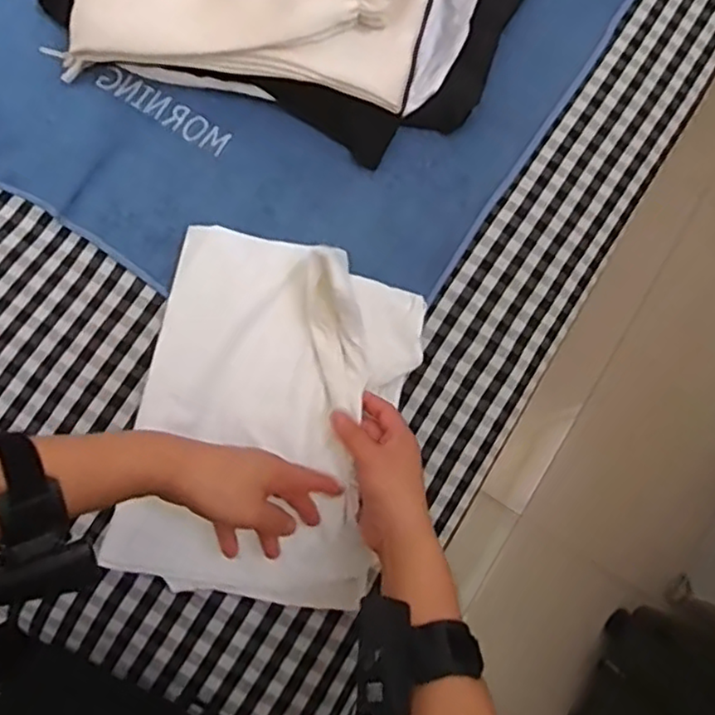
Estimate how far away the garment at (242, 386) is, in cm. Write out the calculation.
Edges: (307, 246), (228, 593)
Actual size ~ 31.0 cm
Apparent size = sqrt((307 - 228)**2 + (593 - 246)**2) = 356 px
Focal length ~ 660 px
Depth = focal length * actual size / apparent size = 660 * 31.0 / 356 = 57.5 cm
